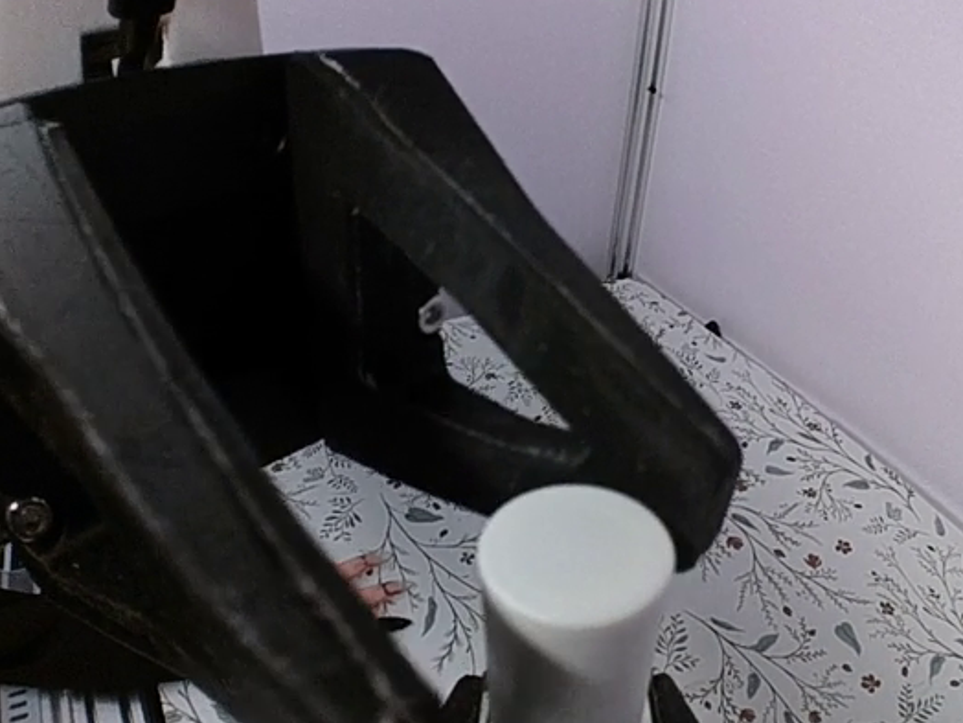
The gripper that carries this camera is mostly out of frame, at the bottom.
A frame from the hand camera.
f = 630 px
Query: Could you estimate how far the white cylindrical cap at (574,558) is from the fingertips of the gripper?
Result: 6.3 centimetres.
